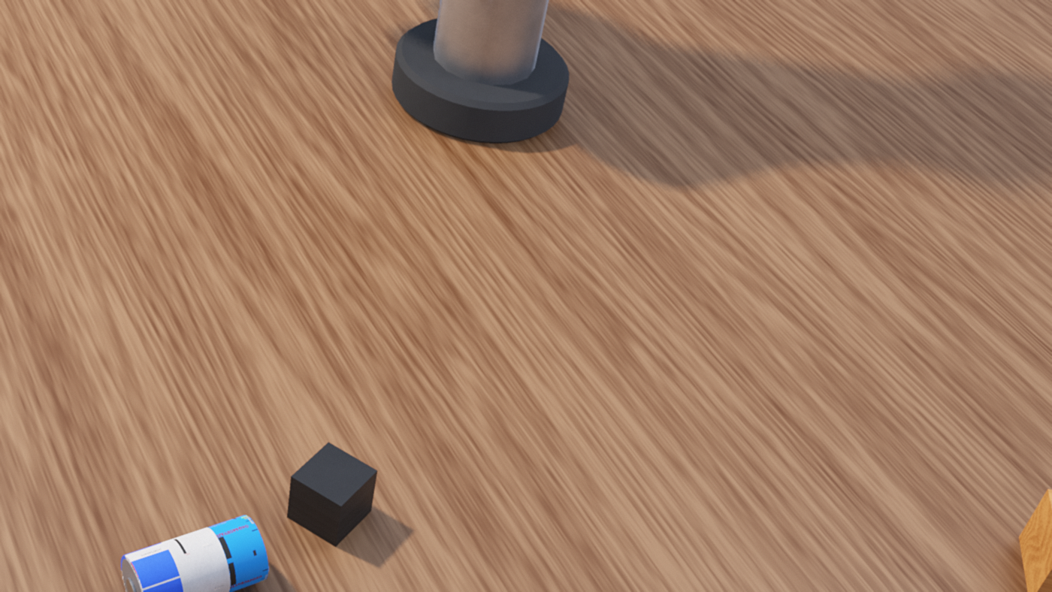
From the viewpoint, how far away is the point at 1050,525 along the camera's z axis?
2.503 feet

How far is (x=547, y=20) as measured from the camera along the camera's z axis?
3.876 ft

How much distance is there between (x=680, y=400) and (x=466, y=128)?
0.28 meters

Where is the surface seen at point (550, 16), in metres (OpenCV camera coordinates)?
(0.021, -0.237, 1.188)

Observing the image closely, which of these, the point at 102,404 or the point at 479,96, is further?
the point at 479,96

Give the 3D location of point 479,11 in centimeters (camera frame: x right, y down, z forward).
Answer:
(-3.2, -19.9, 98.1)

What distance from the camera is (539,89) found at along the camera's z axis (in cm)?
102.6

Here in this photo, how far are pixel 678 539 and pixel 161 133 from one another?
460mm

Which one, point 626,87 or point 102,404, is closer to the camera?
point 102,404

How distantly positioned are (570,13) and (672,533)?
57.6cm

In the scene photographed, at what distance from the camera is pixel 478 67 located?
1009 millimetres

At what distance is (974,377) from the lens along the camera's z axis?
2.989ft

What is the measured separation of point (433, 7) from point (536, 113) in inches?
7.87

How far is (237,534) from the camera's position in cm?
66.7

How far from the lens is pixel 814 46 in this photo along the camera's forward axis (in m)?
1.23

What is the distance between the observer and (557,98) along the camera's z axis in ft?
3.38

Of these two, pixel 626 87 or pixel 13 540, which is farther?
pixel 626 87
